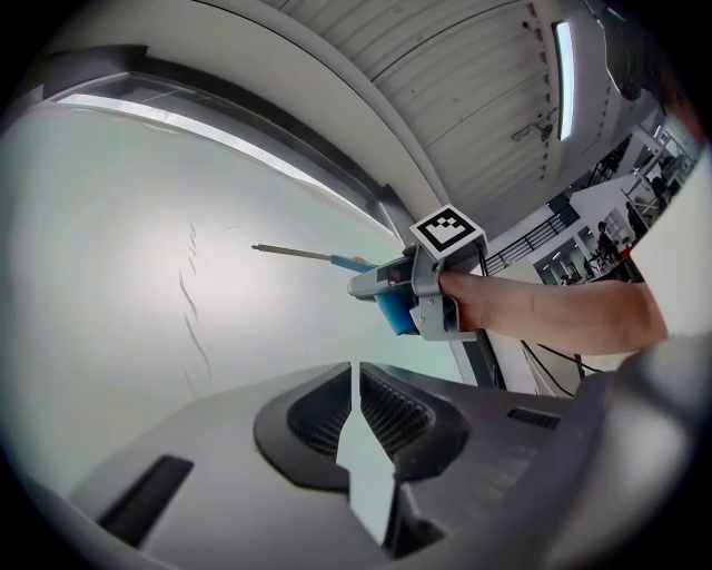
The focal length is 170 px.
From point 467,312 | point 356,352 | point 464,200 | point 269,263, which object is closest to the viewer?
point 467,312

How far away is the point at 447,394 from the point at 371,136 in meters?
1.151

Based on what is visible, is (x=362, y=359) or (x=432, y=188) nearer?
(x=362, y=359)

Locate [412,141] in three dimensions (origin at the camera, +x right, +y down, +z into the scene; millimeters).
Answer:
(403, -975, 931)

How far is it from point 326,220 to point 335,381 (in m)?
0.401

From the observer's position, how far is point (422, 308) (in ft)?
0.595

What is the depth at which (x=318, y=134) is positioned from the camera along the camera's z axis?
713mm

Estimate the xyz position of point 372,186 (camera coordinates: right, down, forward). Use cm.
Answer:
(12.3, -65.2, 105.1)

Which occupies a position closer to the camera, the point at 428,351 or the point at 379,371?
the point at 379,371

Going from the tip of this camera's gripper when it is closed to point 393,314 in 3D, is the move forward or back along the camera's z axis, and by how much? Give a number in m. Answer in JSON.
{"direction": "forward", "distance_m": 0.110}

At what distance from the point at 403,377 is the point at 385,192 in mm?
1267

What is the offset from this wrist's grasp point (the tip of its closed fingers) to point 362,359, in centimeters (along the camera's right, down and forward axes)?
(0.6, 7.8, 16.0)

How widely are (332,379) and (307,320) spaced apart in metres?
0.164

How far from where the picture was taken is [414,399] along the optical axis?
6.1cm

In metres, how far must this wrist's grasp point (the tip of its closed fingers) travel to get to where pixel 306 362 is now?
0.125

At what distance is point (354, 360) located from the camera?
0.846 feet

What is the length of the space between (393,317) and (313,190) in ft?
1.356

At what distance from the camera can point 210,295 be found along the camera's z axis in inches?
6.11

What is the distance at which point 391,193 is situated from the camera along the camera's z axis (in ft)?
3.629

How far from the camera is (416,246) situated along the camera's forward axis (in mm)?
193

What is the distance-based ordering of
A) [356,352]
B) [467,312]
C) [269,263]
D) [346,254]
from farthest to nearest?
[346,254] > [356,352] > [269,263] > [467,312]

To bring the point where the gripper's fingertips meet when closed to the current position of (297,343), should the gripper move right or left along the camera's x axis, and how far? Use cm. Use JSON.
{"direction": "left", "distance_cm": 8.2}

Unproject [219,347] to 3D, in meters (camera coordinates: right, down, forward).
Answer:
(-0.138, 0.068, 0.139)

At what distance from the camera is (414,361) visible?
384 millimetres

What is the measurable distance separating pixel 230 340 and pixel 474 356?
83.2cm

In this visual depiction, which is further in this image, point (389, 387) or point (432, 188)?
point (432, 188)

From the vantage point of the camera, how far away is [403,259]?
20.8 cm
